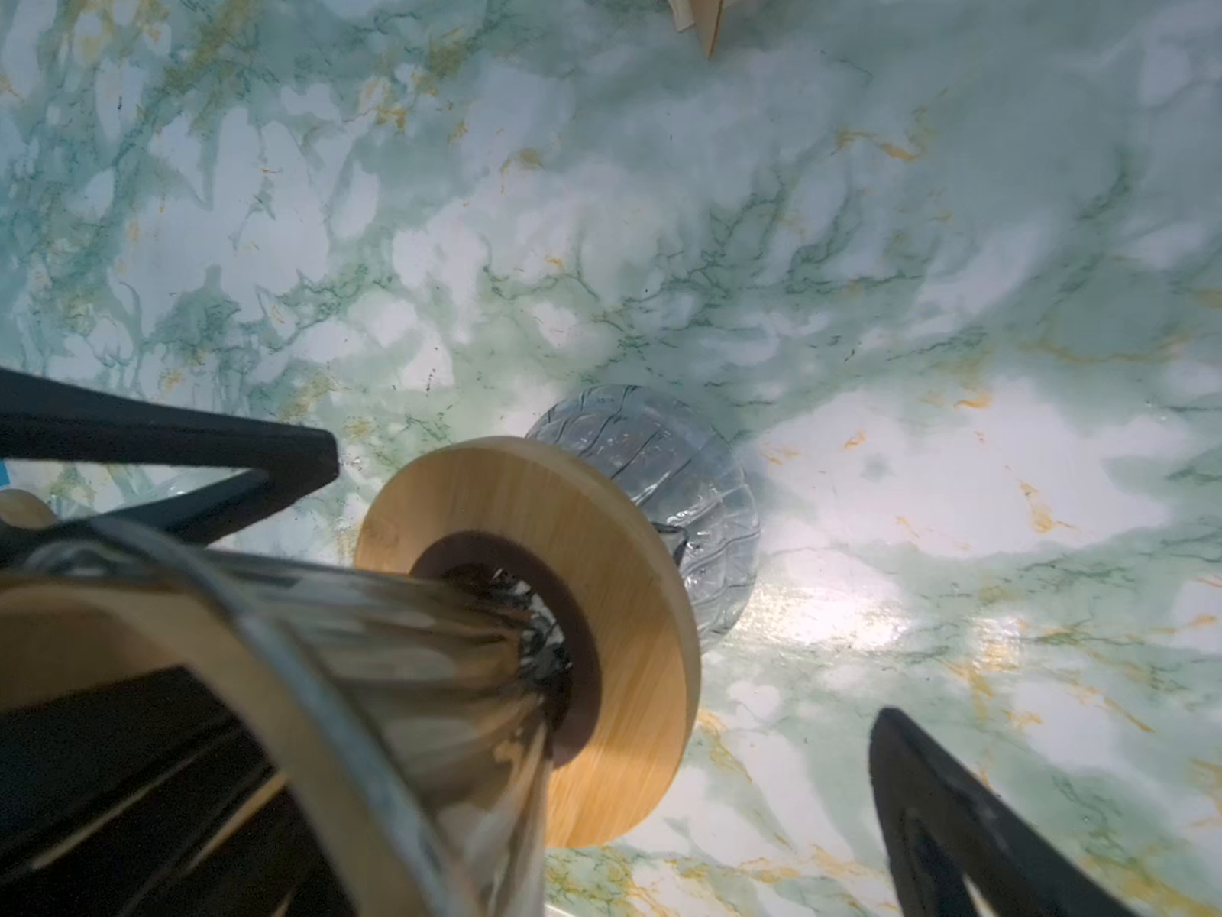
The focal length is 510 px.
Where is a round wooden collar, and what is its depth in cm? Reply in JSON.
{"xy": [507, 501], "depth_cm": 11.8}
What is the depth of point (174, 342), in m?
0.35
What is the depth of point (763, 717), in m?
0.22
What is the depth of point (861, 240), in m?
0.17
